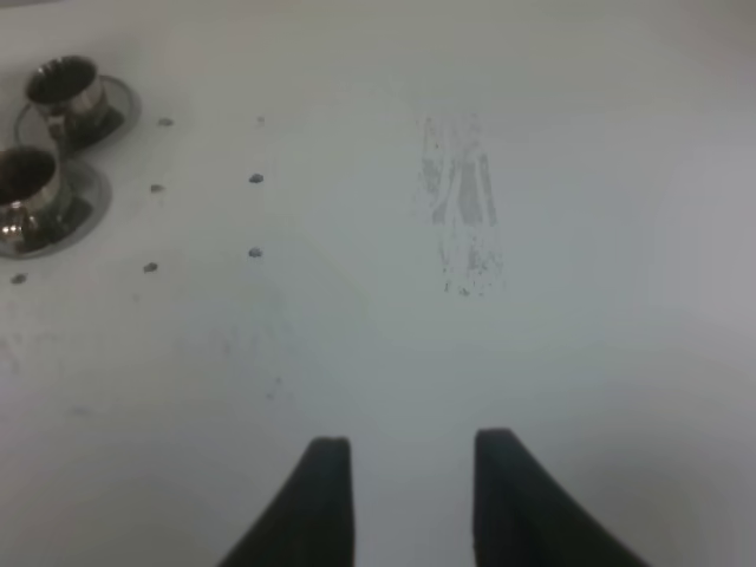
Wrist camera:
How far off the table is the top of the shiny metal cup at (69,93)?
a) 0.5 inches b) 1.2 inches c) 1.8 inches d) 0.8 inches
c

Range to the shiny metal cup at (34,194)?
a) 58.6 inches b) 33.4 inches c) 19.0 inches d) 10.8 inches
c

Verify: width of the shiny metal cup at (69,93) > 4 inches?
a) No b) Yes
a

